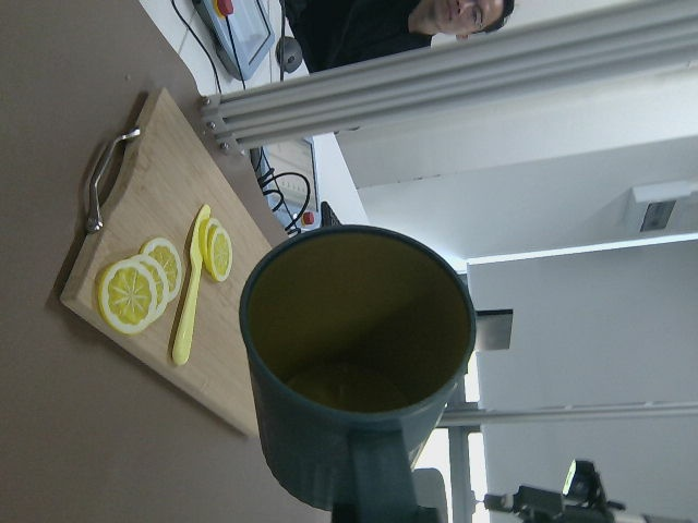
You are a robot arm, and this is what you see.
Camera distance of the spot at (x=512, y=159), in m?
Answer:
~2.380 meters.
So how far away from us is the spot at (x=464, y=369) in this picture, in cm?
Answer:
~17.4 centimeters.
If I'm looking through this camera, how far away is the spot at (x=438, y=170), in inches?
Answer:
~97.3 inches.
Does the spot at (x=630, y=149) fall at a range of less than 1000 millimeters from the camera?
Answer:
No.
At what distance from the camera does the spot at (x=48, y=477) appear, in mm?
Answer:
~341 millimeters.
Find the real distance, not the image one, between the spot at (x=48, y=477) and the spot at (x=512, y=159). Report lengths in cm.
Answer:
~234.4 centimeters.
